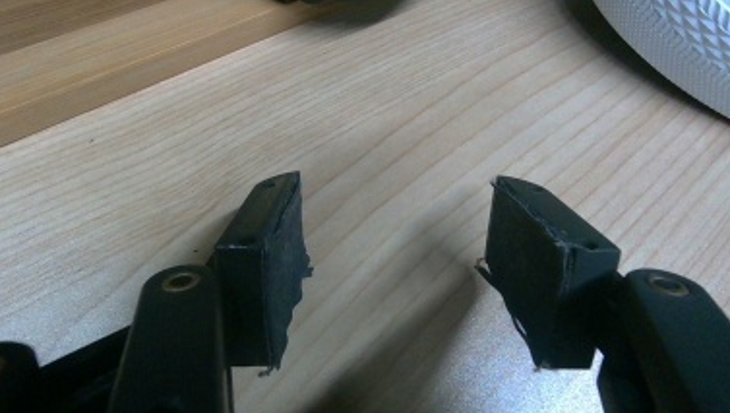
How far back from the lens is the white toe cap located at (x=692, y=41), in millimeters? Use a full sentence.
The white toe cap located at (x=692, y=41) sits 134 millimeters from the camera.
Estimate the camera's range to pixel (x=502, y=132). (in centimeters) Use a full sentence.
The range from the camera to pixel (x=502, y=132) is 13.7 centimeters.
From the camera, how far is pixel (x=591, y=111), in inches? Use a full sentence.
The estimated depth of pixel (x=591, y=111) from the camera is 5.8 inches.
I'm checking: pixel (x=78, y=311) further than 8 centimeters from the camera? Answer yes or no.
Yes.
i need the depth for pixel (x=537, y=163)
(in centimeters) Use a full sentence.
Relative to the camera, pixel (x=537, y=163) sits at a depth of 13.4 centimeters.
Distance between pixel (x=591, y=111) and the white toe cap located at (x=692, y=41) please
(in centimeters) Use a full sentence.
The direct distance between pixel (x=591, y=111) and the white toe cap located at (x=692, y=41) works out to 3.5 centimeters.
